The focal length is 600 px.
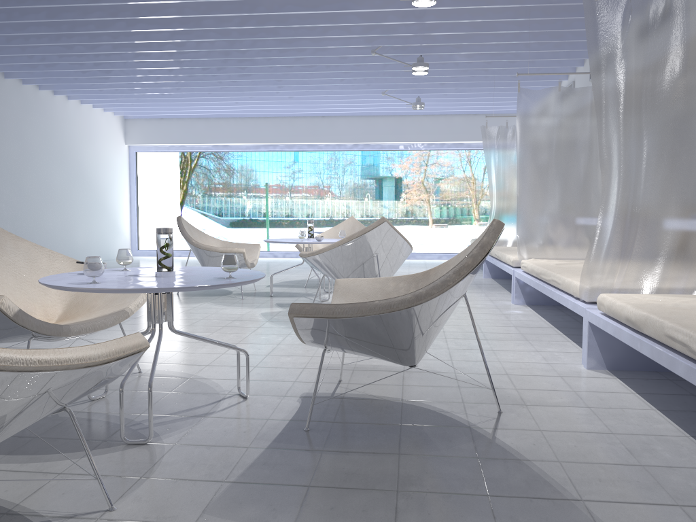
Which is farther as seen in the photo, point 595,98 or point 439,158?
point 439,158

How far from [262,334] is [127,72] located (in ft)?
16.3

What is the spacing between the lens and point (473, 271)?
213cm

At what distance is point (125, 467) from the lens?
1835 mm

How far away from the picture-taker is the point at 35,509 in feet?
5.17

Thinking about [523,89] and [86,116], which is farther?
[86,116]

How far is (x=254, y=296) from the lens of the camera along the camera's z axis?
5.67m

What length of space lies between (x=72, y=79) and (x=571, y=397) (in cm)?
752

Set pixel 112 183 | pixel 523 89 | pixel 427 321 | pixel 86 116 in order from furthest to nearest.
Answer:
pixel 112 183 > pixel 86 116 > pixel 523 89 > pixel 427 321

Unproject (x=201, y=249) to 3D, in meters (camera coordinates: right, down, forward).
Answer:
(-1.31, -0.10, 5.39)

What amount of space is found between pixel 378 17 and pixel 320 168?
22.7 feet

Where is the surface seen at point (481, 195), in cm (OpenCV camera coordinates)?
(263, -129, 1188)

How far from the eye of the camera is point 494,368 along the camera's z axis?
3.05m

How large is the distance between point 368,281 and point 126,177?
29.8 ft

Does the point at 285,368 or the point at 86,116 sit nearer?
the point at 285,368

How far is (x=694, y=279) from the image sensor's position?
303cm

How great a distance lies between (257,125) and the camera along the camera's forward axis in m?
10.4

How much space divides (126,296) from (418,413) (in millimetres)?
1517

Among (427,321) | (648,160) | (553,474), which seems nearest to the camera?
(553,474)

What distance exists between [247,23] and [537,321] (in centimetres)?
359

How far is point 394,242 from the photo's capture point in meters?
4.65

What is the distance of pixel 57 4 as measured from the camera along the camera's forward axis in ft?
16.0

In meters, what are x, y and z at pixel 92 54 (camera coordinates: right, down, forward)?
(-2.83, -2.28, 6.68)
